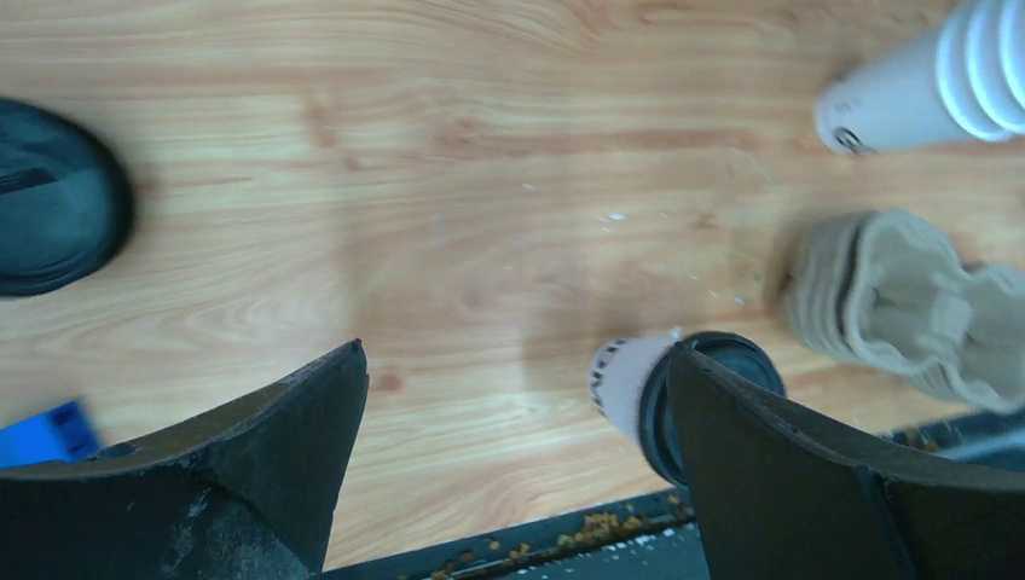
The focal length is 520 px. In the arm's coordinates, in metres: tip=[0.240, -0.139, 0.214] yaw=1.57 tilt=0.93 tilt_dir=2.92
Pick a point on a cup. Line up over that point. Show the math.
Cup: at (631, 359)
Spot straight below the gripper: (430, 322)
Offset right in the picture ≈ 0.114 m
Offset up in the picture ≈ -0.021 m
Picture right, in the arm's axes = (cos(yaw), sin(yaw)) = (cos(1.57), sin(1.57)) = (0.001, 1.000)
Picture up, in the arm's axes = (-sin(yaw), cos(yaw)) = (-1.000, 0.001)
Move = offset right × picture right + offset up × picture up = 0.114 × (0.001, 1.000) + (-0.021) × (-1.000, 0.001) = (0.021, 0.114) m
Goal = tip + move = (0.240, -0.139) + (0.021, 0.114) = (0.261, -0.025) m
Distance to move = √(0.021² + 0.114²) = 0.116 m
Lined up to begin with (within 0.02 m)? 0.116 ≥ 0.02, so no
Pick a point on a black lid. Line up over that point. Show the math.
Black lid: at (65, 193)
Spot straight below the gripper: (430, 322)
Offset right in the picture ≈ -0.184 m
Offset up in the picture ≈ 0.066 m
Picture right, in the arm's axes = (cos(yaw), sin(yaw)) = (cos(1.57), sin(1.57)) = (0.001, 1.000)
Picture up, in the arm's axes = (-sin(yaw), cos(yaw)) = (-1.000, 0.001)
Move = offset right × picture right + offset up × picture up = -0.184 × (0.001, 1.000) + 0.066 × (-1.000, 0.001) = (-0.066, -0.184) m
Goal = tip + move = (0.240, -0.139) + (-0.066, -0.184) = (0.174, -0.323) m
Distance to move = √((-0.066)² + (-0.184)²) = 0.195 m
Lined up to begin with (within 0.02 m)? 0.195 ≥ 0.02, so no
